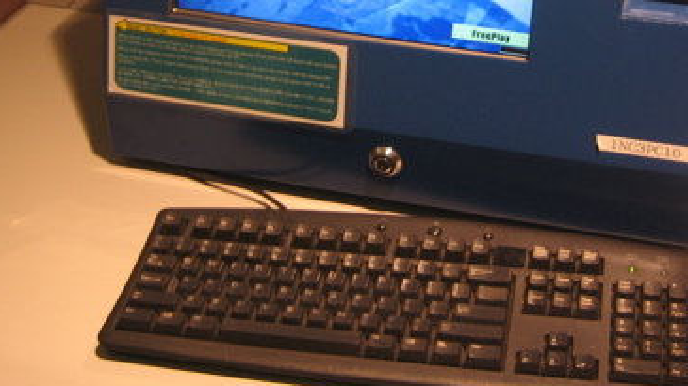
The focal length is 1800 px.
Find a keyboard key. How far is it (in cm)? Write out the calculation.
Pixel: (291, 337)
Edges: (217, 330), (360, 345)
Size in pixels = sqrt((360 - 217)^2 + (345 - 330)^2) = 144 px
True size: about 10.4 cm
Distance from the camera = focal length * true size / size in pixels = 1800 * 10.4 / 144 = 130.0 cm
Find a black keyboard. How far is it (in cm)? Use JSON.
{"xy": [432, 311], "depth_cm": 131.2}
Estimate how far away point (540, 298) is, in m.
1.323
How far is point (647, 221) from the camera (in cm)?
140.2
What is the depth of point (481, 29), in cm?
140.2
